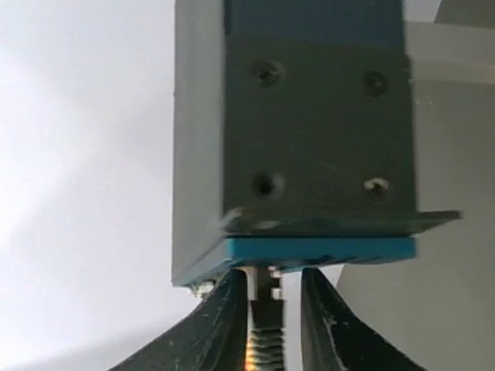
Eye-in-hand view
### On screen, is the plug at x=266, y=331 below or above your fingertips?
below

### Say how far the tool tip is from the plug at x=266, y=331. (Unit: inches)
0.6

